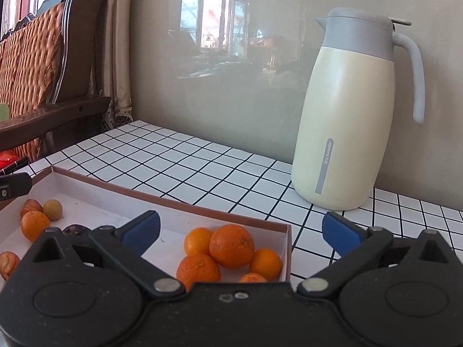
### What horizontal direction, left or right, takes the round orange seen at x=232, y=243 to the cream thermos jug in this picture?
right

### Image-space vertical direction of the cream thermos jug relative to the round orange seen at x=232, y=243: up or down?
up

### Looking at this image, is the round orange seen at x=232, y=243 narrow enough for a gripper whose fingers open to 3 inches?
yes

